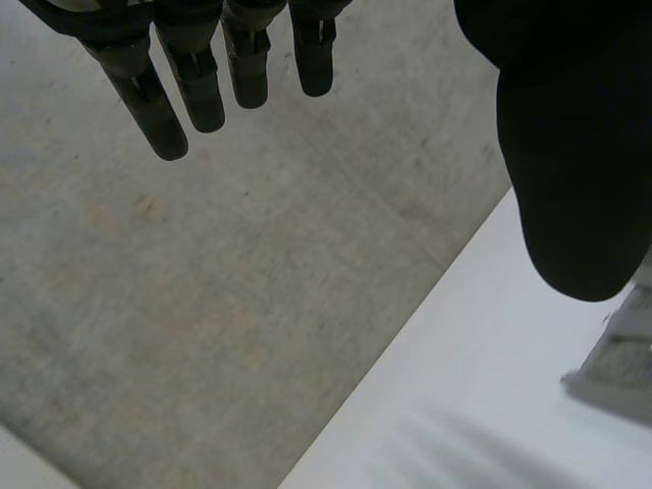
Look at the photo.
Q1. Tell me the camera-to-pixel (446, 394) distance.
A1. 402 mm or so.

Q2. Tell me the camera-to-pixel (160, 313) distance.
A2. 557 mm or so.

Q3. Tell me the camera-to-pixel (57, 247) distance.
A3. 538 mm or so.

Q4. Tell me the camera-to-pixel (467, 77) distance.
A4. 708 mm or so.

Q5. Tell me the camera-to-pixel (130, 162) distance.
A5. 570 mm or so.

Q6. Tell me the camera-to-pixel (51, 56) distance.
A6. 561 mm or so.

